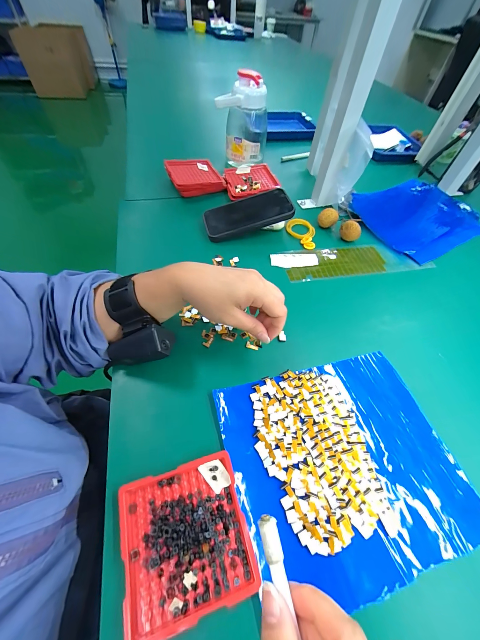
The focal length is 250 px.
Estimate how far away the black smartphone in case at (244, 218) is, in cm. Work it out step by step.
Edges: (206, 230), (292, 202)
Real size ≈ 16.8 cm
Size in the image = √((292 - 206)² + (230 - 202)²) = 90 px
Distance = focal length × real size / size in the image = 250 × 16.8 / 90 = 46.7 cm
